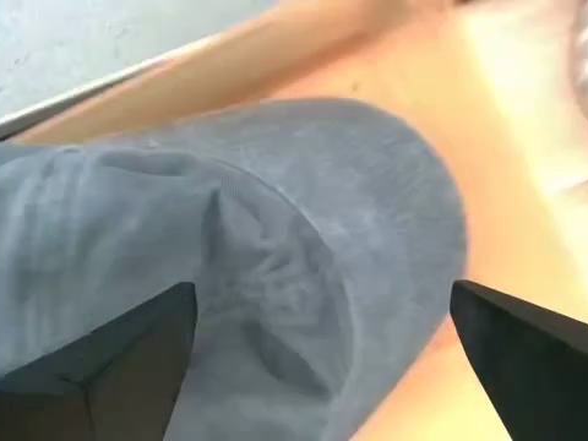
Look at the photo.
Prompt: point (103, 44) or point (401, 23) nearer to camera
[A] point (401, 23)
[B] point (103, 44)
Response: [A]

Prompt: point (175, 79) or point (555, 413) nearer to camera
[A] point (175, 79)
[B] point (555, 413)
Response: [B]

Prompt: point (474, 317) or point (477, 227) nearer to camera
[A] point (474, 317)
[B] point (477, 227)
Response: [A]

